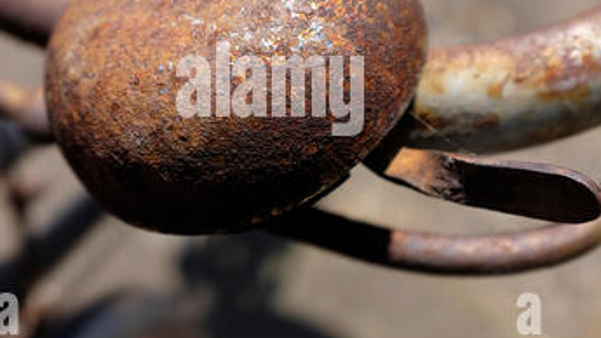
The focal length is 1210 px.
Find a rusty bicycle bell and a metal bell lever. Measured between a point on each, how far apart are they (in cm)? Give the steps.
Rusty bicycle bell: at (265, 18), depth ≈ 17.7 cm
Metal bell lever: at (497, 185), depth ≈ 18.0 cm
Gap across the image ≈ 4.2 cm
Depth gap = 18.0 − 17.7 = 0.3 cm
Total distance = √(gap across the image² + depth gap²) = √(4.2² + 0.3²) = 4.2 cm
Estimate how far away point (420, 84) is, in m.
0.190
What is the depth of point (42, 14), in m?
0.229
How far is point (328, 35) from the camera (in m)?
0.178
